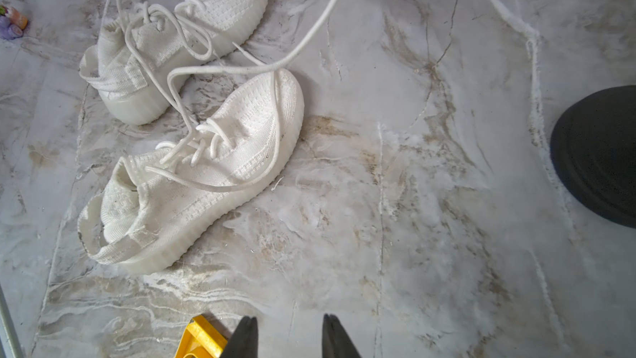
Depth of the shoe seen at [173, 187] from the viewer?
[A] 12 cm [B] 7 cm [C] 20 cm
C
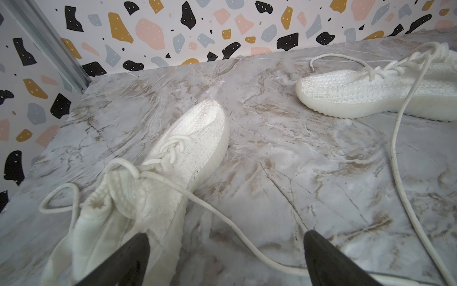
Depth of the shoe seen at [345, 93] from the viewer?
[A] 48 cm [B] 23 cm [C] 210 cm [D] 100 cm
B
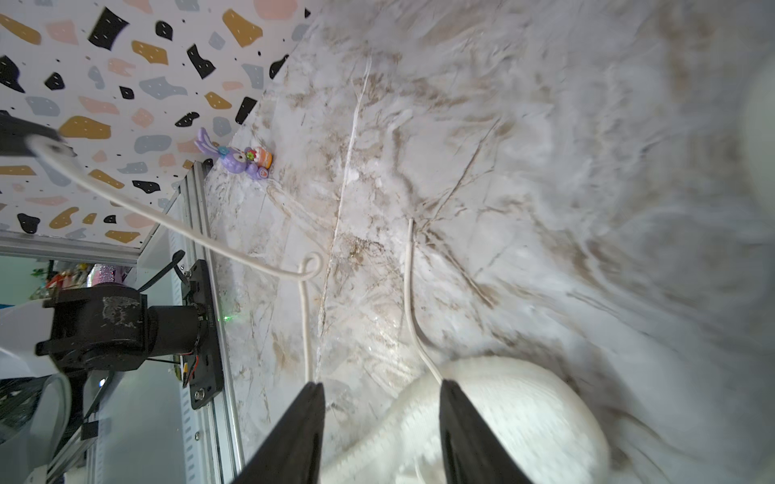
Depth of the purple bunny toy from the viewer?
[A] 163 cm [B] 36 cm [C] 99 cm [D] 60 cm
B
